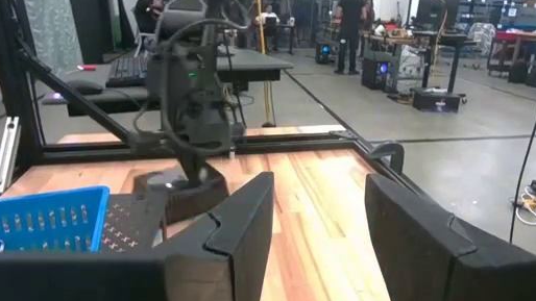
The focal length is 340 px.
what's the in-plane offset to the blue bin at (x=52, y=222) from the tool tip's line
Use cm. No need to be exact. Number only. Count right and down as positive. [-19, 10]
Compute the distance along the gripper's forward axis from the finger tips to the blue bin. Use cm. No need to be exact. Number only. 11
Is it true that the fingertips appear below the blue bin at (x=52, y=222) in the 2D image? no
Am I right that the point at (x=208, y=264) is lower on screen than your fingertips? yes
